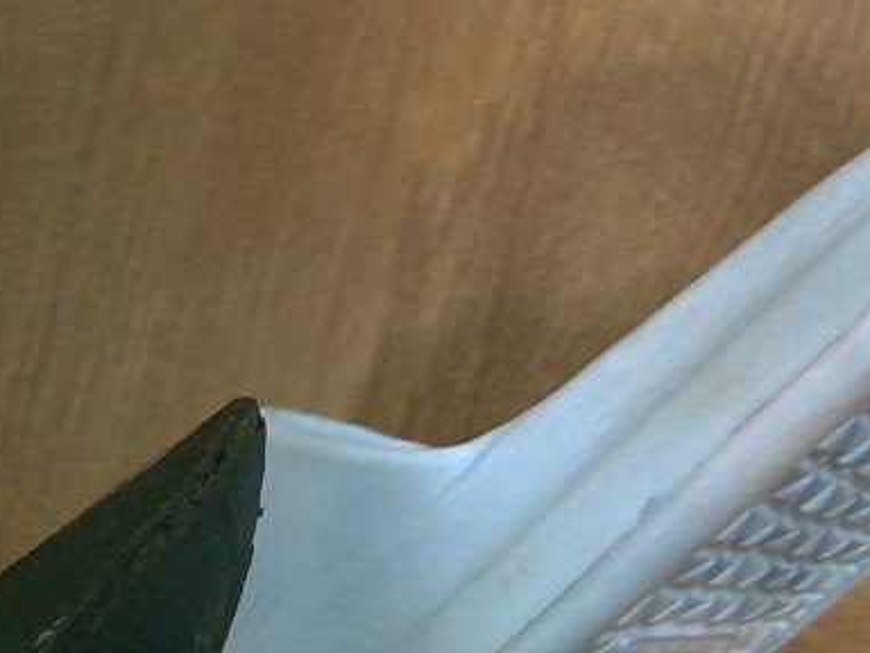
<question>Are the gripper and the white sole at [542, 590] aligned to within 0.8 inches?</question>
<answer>No.</answer>
